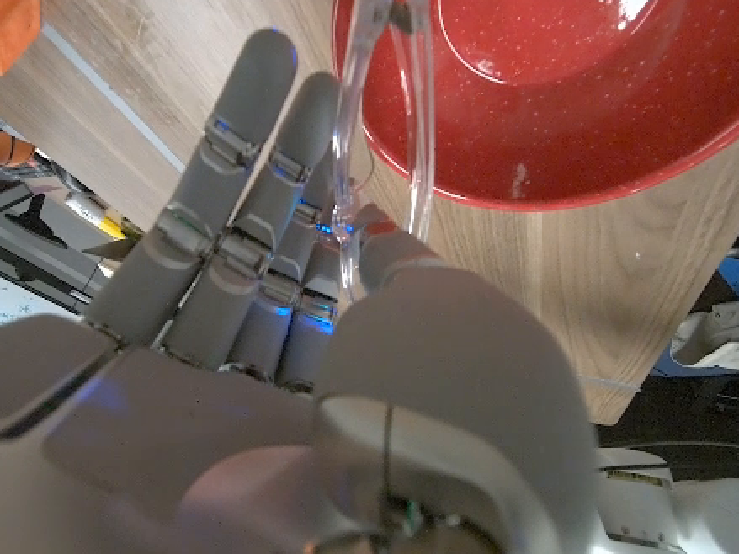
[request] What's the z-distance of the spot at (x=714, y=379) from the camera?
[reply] 147.9 cm
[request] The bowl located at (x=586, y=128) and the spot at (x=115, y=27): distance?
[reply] 32.6 cm
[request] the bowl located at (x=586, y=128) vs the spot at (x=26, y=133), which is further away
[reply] The spot at (x=26, y=133)
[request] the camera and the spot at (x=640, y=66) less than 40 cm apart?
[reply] Yes
